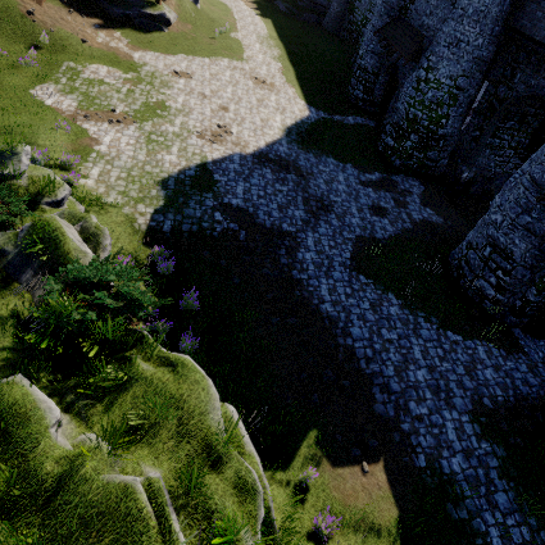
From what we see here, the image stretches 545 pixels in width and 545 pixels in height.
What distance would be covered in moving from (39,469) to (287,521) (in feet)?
15.1

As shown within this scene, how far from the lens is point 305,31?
4272 centimetres

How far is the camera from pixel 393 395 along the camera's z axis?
12.2 meters

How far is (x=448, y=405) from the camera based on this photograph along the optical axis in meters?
12.2

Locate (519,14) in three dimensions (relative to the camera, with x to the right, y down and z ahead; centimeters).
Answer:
(1251, -1303, 1897)

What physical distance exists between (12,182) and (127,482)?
373 inches

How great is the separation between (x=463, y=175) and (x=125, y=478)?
912 inches

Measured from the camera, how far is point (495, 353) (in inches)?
563

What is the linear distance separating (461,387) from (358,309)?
4.26 meters

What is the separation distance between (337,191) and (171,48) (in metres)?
17.6

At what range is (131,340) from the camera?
9.60 m

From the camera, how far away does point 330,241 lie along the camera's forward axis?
1720 cm

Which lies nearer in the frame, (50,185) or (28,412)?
(28,412)

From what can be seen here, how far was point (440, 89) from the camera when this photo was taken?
20971mm

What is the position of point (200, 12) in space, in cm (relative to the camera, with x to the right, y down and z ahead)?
(-578, -2192, 3508)

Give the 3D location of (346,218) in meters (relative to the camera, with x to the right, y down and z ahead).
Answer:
(3.57, -2.54, 18.82)

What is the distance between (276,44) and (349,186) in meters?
21.9

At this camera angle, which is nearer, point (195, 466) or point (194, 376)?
point (195, 466)

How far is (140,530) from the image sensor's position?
6.47 m

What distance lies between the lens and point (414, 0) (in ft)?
78.3

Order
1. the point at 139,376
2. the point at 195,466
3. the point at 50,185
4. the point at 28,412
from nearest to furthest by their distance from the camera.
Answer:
1. the point at 195,466
2. the point at 28,412
3. the point at 139,376
4. the point at 50,185

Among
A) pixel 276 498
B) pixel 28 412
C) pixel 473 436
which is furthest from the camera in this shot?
pixel 473 436

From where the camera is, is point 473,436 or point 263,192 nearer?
point 473,436
